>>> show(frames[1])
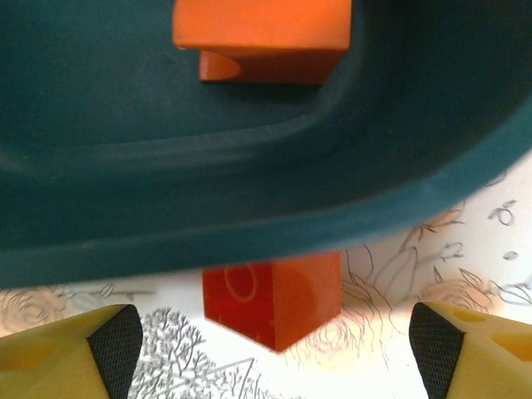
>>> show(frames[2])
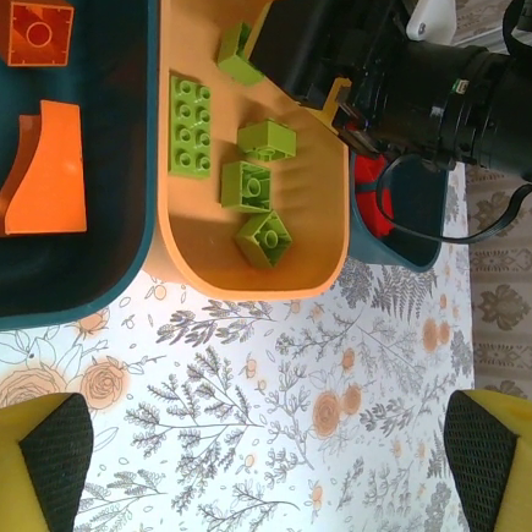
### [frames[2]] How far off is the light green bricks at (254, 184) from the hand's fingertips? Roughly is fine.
0.26 m

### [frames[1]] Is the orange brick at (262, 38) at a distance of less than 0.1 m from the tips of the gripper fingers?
Yep

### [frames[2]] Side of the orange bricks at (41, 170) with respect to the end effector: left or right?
Left

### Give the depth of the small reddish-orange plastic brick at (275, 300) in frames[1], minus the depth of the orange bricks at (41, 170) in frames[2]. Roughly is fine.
-0.14 m

